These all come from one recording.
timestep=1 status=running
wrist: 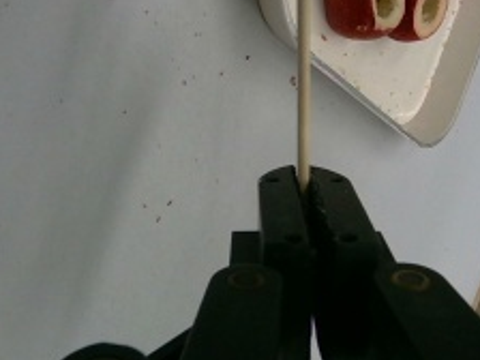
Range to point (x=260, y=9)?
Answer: Approx. 15 centimeters
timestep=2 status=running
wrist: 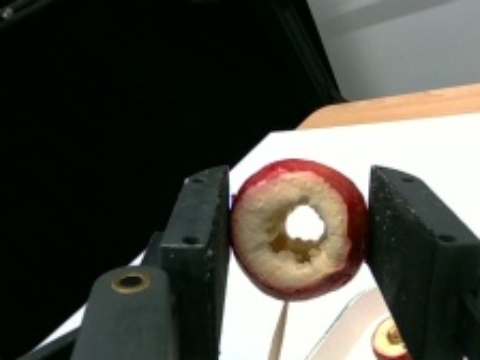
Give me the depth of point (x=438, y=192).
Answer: Approx. 34 centimeters
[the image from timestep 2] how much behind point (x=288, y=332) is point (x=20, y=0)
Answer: Approx. 75 centimeters
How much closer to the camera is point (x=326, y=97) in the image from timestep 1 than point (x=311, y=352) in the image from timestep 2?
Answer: 7 centimeters
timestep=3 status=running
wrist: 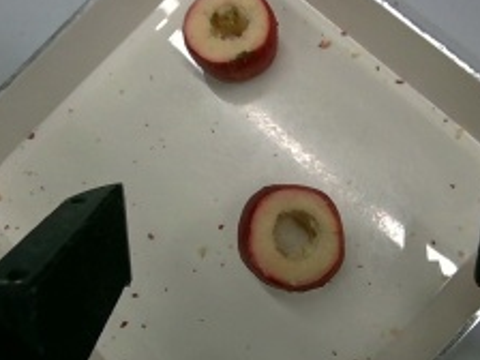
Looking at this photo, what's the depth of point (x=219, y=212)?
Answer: Approx. 15 centimeters
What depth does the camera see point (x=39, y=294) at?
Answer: Approx. 7 centimeters
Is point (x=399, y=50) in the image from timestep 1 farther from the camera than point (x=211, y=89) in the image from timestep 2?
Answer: No
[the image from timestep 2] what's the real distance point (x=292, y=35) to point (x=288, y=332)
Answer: Approx. 120 centimeters
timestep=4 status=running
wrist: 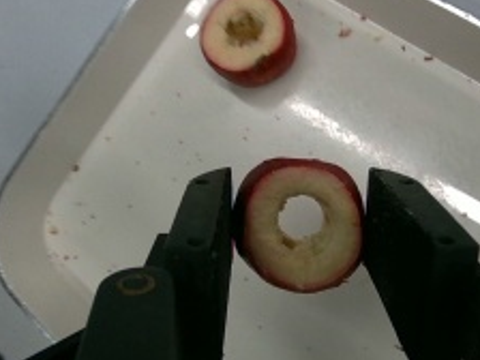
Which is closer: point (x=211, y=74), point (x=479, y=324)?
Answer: Point (x=479, y=324)
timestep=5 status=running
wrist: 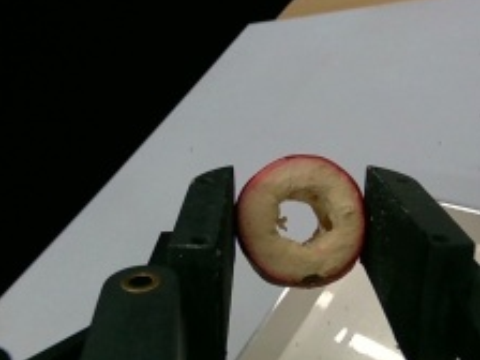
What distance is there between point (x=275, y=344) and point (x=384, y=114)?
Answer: Approx. 17 centimeters
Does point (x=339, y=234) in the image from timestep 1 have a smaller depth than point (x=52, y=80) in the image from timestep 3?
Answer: Yes
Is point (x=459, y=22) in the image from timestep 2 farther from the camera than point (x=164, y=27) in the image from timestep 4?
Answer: Yes
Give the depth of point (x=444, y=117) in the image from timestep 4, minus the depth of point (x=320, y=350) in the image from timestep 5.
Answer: -9 centimeters
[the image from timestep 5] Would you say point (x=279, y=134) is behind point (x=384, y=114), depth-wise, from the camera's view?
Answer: Yes
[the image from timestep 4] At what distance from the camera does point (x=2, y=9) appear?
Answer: Approx. 20 centimeters
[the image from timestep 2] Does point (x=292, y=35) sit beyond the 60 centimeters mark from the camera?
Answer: Yes
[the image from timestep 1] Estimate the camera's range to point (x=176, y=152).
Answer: Approx. 15 centimeters
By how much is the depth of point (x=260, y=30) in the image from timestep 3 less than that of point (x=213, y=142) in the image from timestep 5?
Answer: 30 centimeters
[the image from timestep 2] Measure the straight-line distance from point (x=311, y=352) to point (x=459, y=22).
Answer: Approx. 144 centimeters
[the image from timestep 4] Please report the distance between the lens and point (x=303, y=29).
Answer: Approx. 15 centimeters
